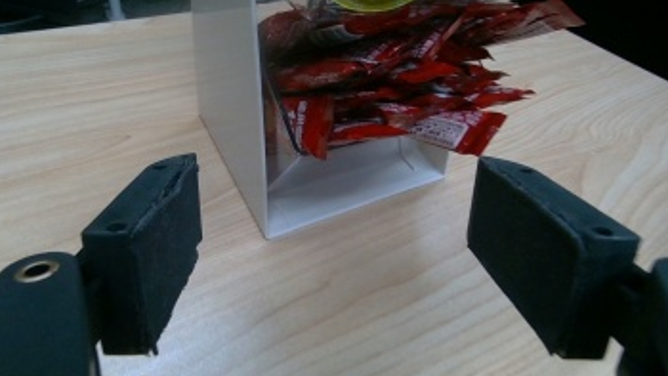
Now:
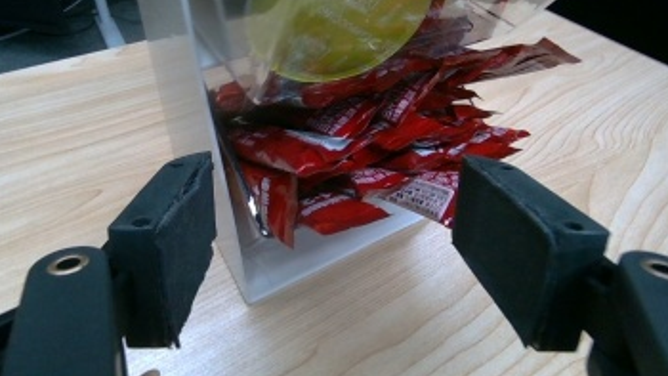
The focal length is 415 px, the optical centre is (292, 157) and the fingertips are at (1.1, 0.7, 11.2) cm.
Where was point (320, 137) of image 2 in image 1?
[359, 58]
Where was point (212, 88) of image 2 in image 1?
[263, 21]
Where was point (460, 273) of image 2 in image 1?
[461, 230]
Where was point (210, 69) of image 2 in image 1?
[263, 3]
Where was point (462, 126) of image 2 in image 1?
[476, 78]
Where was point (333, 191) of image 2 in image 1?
[362, 118]
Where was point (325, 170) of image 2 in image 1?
[358, 96]
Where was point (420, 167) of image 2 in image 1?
[439, 106]
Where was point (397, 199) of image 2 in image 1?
[417, 132]
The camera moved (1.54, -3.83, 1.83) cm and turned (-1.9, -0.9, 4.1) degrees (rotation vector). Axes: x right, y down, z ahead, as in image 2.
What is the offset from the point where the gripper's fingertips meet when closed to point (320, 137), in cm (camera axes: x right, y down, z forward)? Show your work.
In image 1: (359, 58)
Lens distortion: small
With the camera's turn undone = (359, 58) rotated by (1.9, 0.9, -4.1) degrees = (358, 38)
Disparity in y = 38 - 137 = -99 px
Pixels from centre = 38 - 157 = -119 px
Depth = (focal length * move down - pixels from centre * move ahead) / disparity = (415 * (-3.83) - (-119) * 1.83) / (-99) = (-1589.45 - (-217.77)) / (-99) = -1371.68 / (-99) = 13.9 cm
Right of the camera = (x - centre x) * depth / focal length = (320 - 292) * 13.9 / 415 = 0.9 cm
Down from the camera = (y - centre y) * depth / focal length = (137 - 157) * 13.9 / 415 = -0.7 cm
Offset = (right, down, depth) - fingertips = (0.9, -0.7, 13.9) - (1.1, 0.7, 11.2) = (-0.2, -1.4, 2.7) cm
Would the fingertips close on that exact spot? no
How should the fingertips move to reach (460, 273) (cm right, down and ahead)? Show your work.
In image 1: (461, 230)
Lens distortion: small
With the camera's turn undone = (461, 230) rotated by (1.9, 0.9, -4.1) degrees = (472, 204)
Disparity in y = 204 - 273 = -69 px
Pixels from centre = 204 - 157 = 47 px
Depth = (focal length * move down - pixels from centre * move ahead) / disparity = (415 * (-3.83) - 47 * 1.83) / (-69) = (-1589.45 - 86.01) / (-69) = -1675.46 / (-69) = 24.3 cm
Right of the camera ≈ 10.0 cm
Down from the camera ≈ 6.9 cm
Offset = (right, down, depth) - fingertips = (10.0, 6.9, 24.3) - (1.1, 0.7, 11.2) = (8.9, 6.2, 13.1) cm
Would the fingertips close on that exact spot? no
